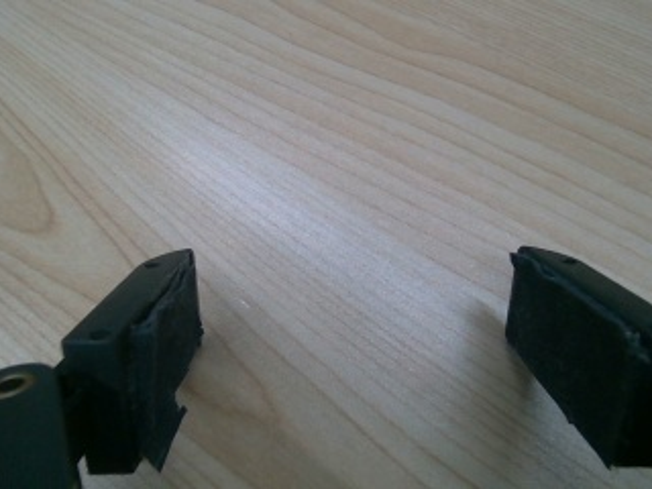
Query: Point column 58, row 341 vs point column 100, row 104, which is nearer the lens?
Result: Point column 58, row 341 is in front.
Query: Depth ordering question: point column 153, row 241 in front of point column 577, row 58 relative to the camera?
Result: yes
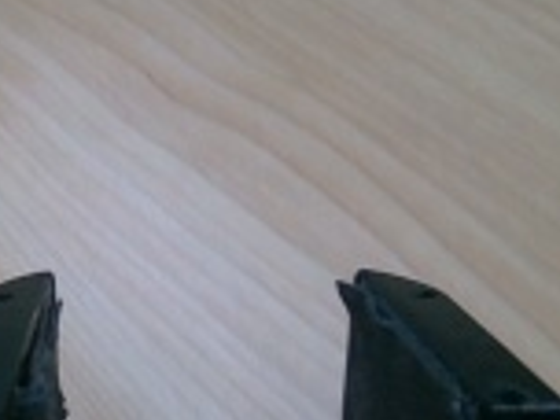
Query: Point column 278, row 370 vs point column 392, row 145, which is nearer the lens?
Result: Point column 278, row 370 is in front.
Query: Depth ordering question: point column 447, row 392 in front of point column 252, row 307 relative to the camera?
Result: yes
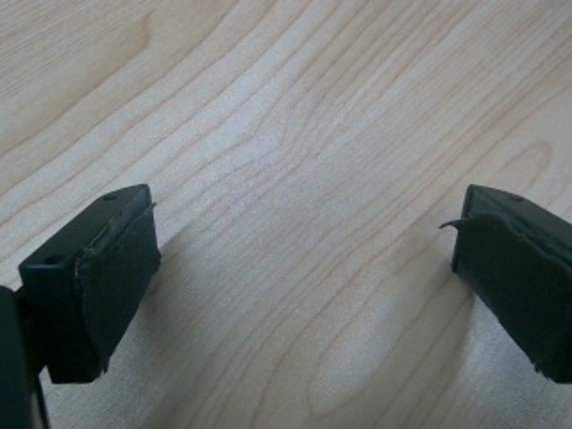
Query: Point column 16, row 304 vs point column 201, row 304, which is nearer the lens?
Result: Point column 16, row 304 is in front.
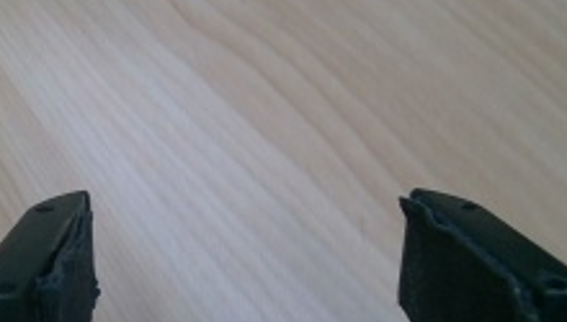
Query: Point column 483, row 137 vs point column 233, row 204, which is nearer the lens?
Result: Point column 233, row 204 is in front.
